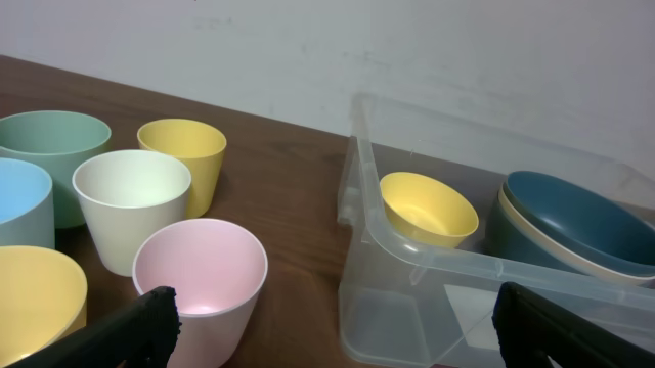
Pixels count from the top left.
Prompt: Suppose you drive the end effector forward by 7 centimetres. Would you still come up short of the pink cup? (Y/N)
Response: Y

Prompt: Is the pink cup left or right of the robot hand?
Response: left

